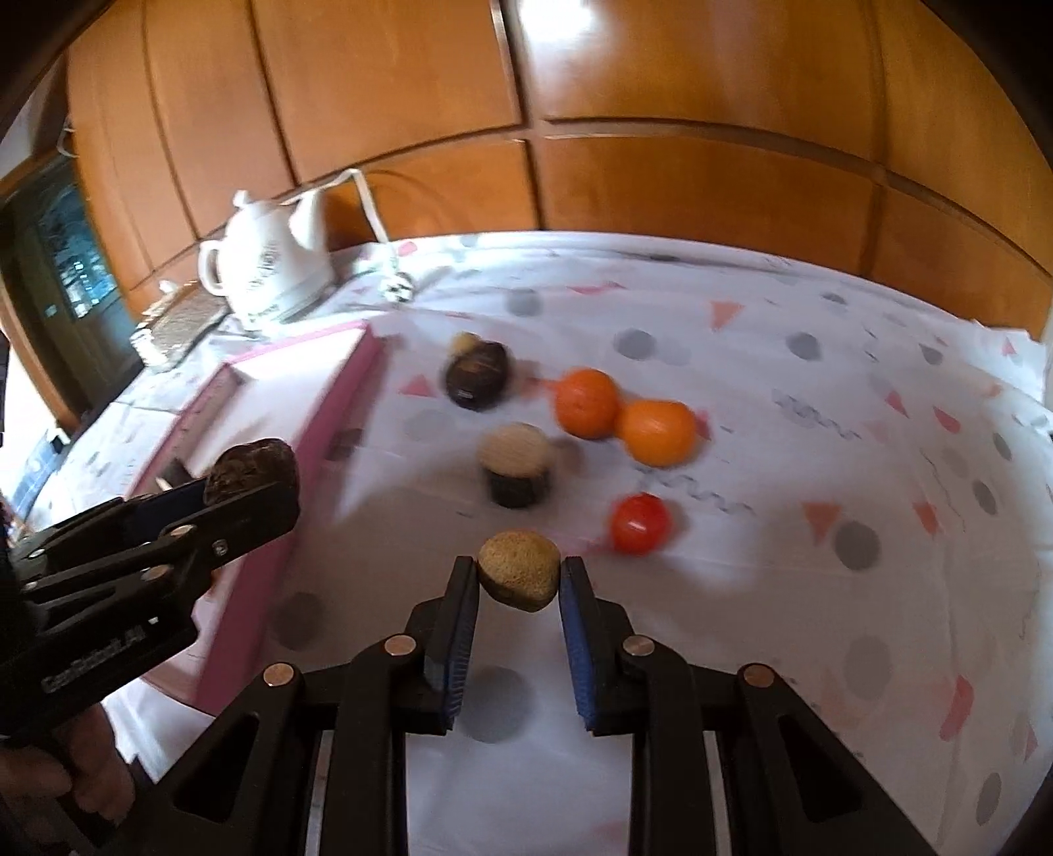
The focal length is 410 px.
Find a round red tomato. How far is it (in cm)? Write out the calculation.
Position in the image: (642, 521)
Endpoints: (641, 493), (641, 554)
Apparent span = 554 - 493 = 61 px
Physical span: about 2.6 cm
Distance from the camera = focal length * physical span / apparent span = 410 * 2.6 / 61 = 17.5 cm
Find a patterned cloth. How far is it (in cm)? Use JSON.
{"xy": [864, 500], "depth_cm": 16.6}
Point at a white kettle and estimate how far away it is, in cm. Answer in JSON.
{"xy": [272, 263], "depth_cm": 38.1}
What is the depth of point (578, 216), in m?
0.399
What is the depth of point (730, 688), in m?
0.065
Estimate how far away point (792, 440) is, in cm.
20.5
